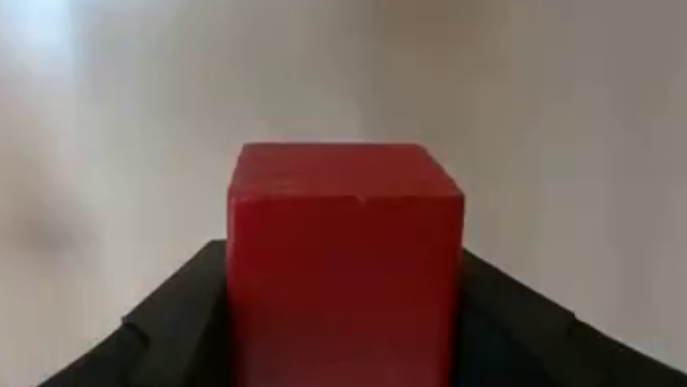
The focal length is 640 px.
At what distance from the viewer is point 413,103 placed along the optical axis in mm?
189

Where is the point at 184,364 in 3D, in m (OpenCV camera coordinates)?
(-0.016, 0.017, 0.064)

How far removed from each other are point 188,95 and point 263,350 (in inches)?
4.32

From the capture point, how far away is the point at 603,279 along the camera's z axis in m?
0.227

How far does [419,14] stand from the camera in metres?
0.179

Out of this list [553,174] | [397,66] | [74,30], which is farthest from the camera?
[553,174]

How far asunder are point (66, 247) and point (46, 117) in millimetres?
42

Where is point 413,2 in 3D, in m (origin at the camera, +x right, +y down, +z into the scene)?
(0.019, -0.053, 0.177)

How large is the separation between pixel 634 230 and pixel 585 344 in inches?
6.41

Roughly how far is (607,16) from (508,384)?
0.478 ft

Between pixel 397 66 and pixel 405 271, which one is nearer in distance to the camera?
pixel 405 271

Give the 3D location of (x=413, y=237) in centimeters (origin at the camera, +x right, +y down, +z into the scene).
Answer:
(0.8, 0.5, 8.0)

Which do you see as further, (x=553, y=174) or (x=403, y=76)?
(x=553, y=174)

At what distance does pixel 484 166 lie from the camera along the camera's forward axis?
0.202m

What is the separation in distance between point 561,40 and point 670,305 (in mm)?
107

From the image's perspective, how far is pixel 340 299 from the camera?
8.2 centimetres

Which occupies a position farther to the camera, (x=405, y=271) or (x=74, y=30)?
(x=74, y=30)

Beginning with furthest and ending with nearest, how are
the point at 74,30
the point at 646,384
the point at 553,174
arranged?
the point at 553,174, the point at 74,30, the point at 646,384

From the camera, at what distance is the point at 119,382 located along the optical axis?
6.0cm

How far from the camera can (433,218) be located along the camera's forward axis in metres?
0.080

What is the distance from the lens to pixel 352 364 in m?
0.085

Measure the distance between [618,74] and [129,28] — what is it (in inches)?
5.59

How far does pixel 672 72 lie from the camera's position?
0.200m
